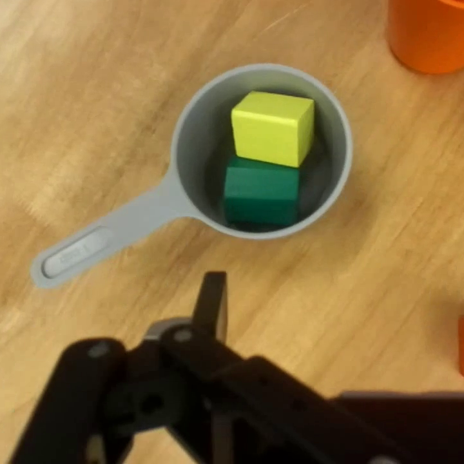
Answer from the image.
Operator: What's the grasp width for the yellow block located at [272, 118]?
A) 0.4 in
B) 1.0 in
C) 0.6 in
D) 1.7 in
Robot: D
